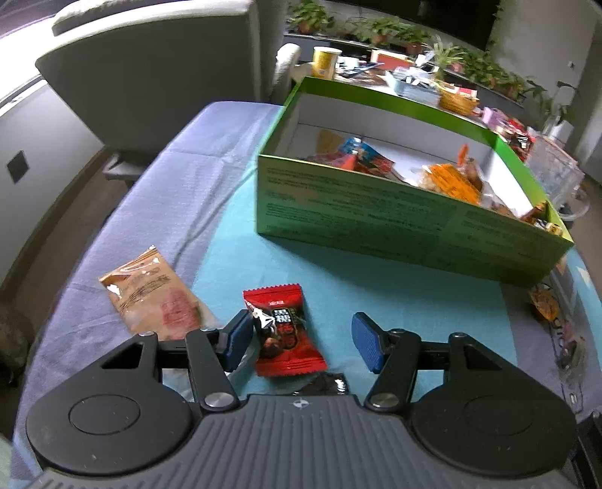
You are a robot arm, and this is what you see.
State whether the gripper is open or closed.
The gripper is open, with its two fingers spread apart.

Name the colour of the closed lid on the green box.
The green box has no closed lid; it is open at the top, with packets visible inside.

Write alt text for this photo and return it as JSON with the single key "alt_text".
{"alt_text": "A black robot gripper over a cloth-covered table with snack packets and an open green box holding more packets."}

Depth reading at the red snack packet seen at (282,331) (m)? A rough figure will do.
0.15 m.

